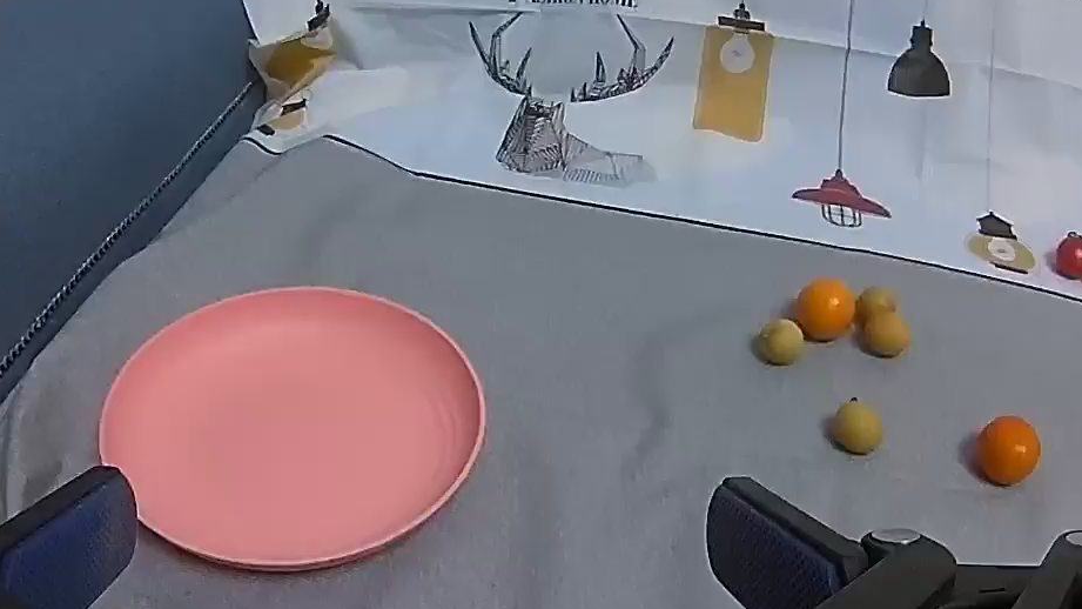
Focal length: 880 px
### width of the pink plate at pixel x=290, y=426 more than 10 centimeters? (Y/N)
Y.

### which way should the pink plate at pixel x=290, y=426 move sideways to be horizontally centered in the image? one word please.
right

